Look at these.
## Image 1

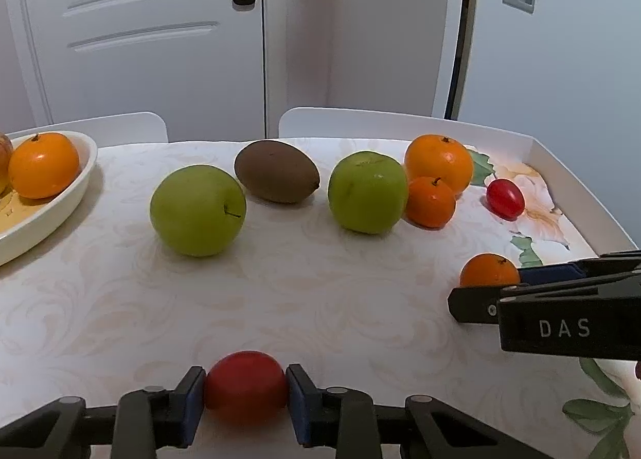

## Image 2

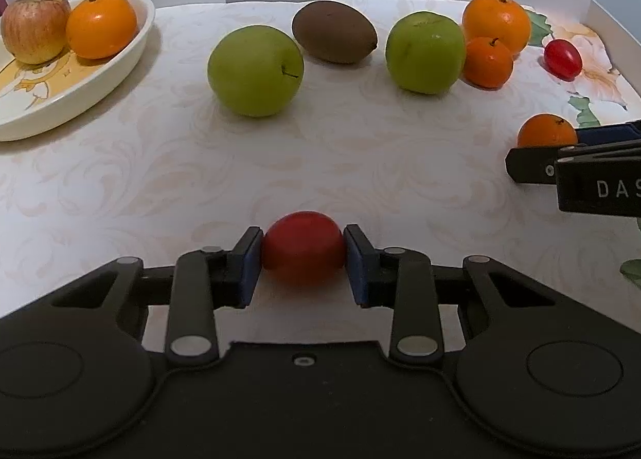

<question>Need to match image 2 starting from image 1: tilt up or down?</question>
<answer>down</answer>
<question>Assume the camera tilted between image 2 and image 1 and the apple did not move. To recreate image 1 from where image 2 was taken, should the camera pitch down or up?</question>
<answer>up</answer>
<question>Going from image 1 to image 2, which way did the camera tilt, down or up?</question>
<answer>down</answer>
